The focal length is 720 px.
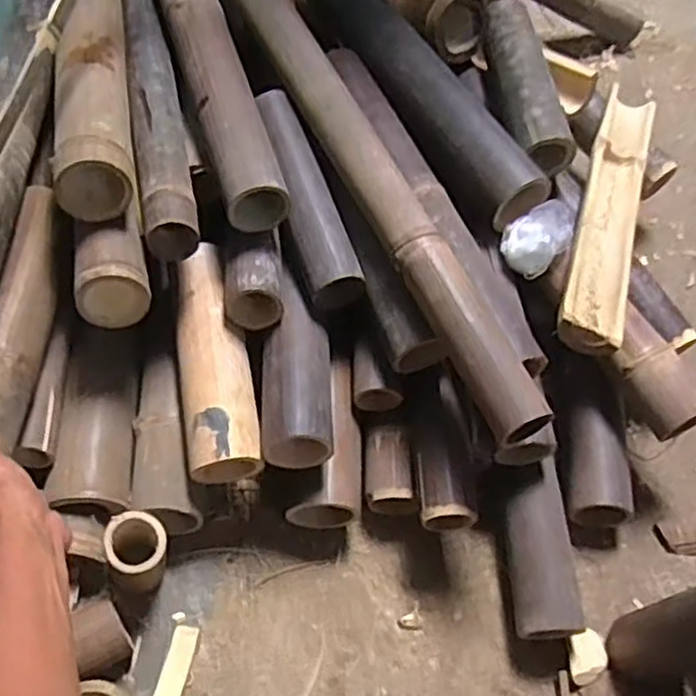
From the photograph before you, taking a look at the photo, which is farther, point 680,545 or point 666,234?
point 666,234

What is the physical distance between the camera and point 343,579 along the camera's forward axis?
736mm

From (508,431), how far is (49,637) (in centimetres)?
39.0

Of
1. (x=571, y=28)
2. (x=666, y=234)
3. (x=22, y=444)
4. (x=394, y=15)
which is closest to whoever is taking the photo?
(x=22, y=444)

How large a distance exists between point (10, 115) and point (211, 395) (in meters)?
0.289

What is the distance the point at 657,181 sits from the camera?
97.1 cm

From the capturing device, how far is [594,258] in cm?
80.3

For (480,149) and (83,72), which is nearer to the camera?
(83,72)

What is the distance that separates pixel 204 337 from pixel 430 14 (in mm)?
516

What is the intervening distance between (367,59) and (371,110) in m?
0.103

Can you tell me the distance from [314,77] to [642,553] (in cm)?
61.9

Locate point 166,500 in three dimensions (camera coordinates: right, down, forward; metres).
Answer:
(-0.173, 0.145, 0.664)

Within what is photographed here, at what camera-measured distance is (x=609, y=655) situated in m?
0.729

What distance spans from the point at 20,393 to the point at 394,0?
2.224ft

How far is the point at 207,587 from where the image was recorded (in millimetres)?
706

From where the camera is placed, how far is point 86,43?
72.5 centimetres

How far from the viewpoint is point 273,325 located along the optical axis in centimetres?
71.5

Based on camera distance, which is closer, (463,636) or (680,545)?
(463,636)

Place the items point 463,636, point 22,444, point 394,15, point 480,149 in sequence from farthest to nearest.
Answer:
1. point 394,15
2. point 480,149
3. point 463,636
4. point 22,444

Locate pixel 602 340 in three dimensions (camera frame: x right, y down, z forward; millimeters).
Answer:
(242, -6, 707)

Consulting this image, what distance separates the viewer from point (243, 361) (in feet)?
2.345

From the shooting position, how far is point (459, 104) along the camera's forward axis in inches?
32.81

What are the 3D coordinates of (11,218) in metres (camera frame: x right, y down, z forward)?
(-0.316, -0.121, 0.665)
